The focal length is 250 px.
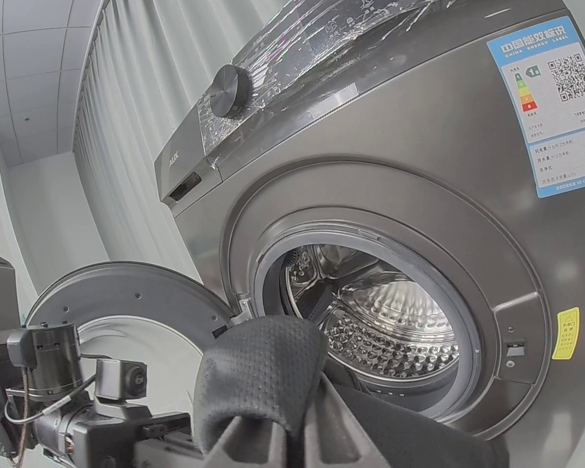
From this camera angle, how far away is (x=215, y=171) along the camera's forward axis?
323 mm

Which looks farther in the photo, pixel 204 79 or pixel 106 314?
pixel 204 79

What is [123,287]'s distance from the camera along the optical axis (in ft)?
1.122

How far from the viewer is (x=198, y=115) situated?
313 mm

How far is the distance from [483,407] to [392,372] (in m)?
0.202

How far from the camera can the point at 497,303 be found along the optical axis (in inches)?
6.93

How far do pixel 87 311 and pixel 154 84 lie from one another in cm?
138.5

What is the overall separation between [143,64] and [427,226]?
5.819 ft

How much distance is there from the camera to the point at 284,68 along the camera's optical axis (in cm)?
20.3

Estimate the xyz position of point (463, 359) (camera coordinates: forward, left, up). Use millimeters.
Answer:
(205, -172, -125)

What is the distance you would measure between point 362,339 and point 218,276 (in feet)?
1.093

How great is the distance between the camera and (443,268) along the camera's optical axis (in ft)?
0.654

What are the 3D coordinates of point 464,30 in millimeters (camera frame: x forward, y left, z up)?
(117, -115, 136)

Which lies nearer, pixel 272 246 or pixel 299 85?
pixel 299 85

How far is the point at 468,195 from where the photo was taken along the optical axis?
0.533ft

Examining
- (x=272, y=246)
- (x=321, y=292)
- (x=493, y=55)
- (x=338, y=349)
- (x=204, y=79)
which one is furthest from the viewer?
(x=204, y=79)

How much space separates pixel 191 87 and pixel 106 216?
2.504 meters

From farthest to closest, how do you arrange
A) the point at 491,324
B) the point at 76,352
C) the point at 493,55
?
the point at 491,324, the point at 76,352, the point at 493,55

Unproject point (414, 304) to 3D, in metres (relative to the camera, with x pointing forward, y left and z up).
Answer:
(0.533, -0.281, -0.162)

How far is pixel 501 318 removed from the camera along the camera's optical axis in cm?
17.6

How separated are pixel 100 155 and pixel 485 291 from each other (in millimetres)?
3124

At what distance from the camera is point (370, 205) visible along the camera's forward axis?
0.224m

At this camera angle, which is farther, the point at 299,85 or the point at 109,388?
the point at 299,85
